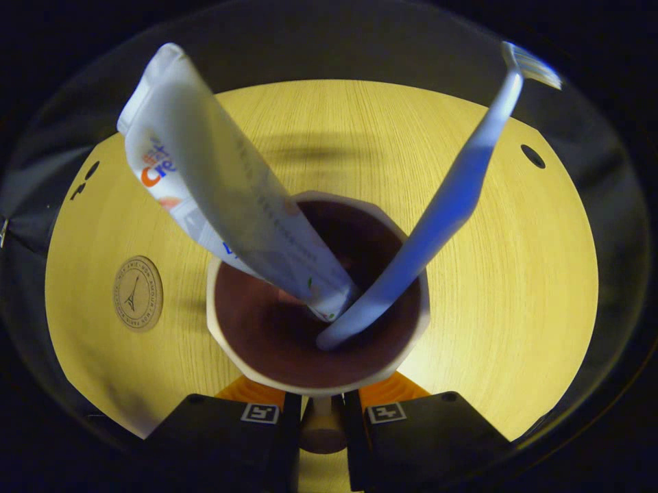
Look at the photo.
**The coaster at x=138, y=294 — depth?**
158 mm

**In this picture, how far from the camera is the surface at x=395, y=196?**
185 mm

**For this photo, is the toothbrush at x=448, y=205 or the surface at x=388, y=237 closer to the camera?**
the toothbrush at x=448, y=205

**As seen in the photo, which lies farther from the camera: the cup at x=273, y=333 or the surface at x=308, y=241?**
the cup at x=273, y=333

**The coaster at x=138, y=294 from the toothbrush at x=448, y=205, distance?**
260 mm

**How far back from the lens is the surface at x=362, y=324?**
77 mm

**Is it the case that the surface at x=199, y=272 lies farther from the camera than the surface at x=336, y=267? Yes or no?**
yes

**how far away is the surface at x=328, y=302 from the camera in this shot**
79 mm

